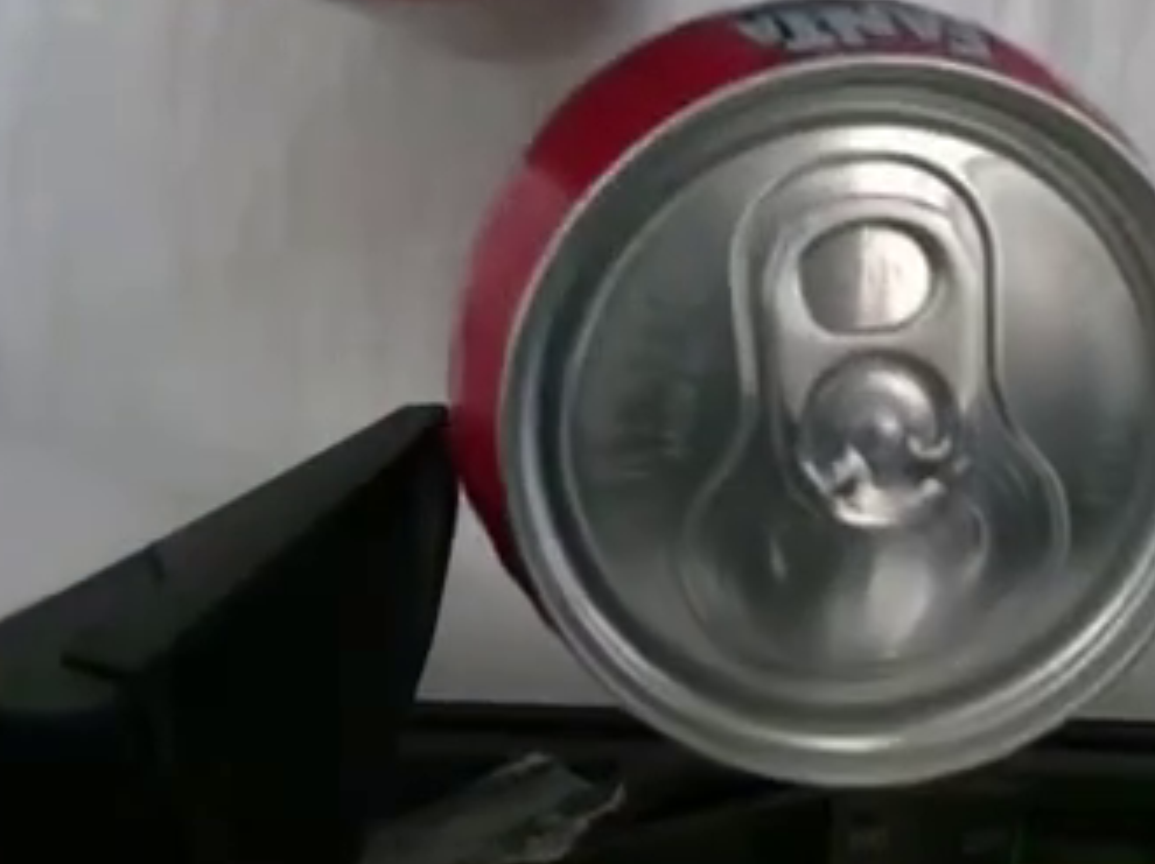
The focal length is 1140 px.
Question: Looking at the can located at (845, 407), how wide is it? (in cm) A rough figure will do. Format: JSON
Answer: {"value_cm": 5}

